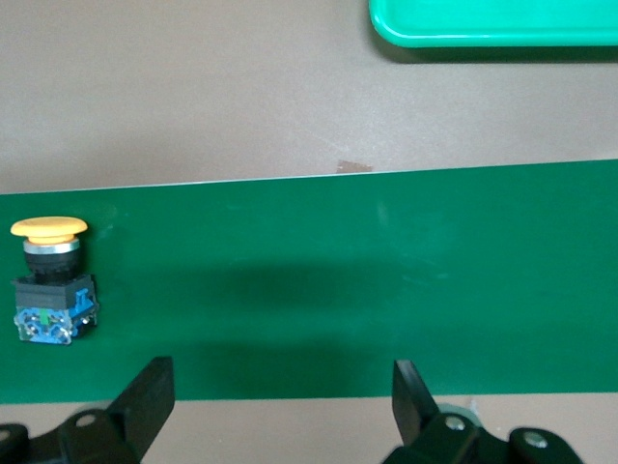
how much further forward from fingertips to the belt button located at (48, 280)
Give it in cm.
7.5 centimeters
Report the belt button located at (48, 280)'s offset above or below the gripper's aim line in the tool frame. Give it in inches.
Up: 0.8 inches
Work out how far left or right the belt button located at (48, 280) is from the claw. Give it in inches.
Left: 6.1 inches
